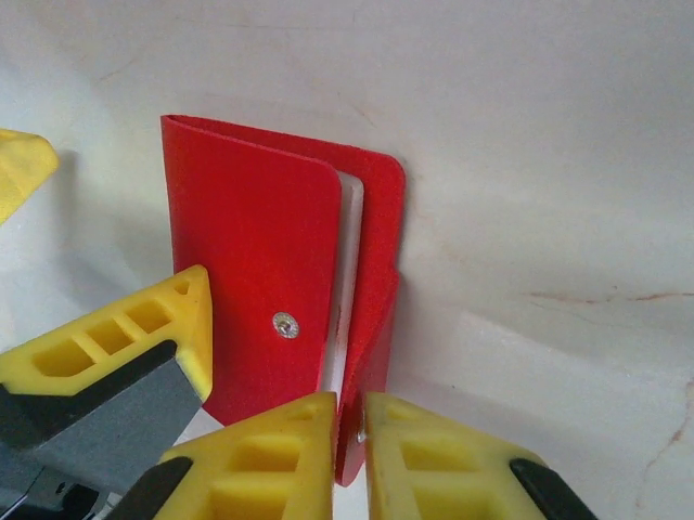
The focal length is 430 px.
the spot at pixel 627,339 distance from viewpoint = 9.5 centimeters.
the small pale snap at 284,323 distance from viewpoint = 13.1 centimeters.
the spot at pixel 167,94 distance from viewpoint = 14.5 centimeters.
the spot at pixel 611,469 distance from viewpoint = 10.7 centimeters.
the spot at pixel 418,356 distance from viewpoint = 12.6 centimeters.
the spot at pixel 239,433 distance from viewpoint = 7.2 centimeters.
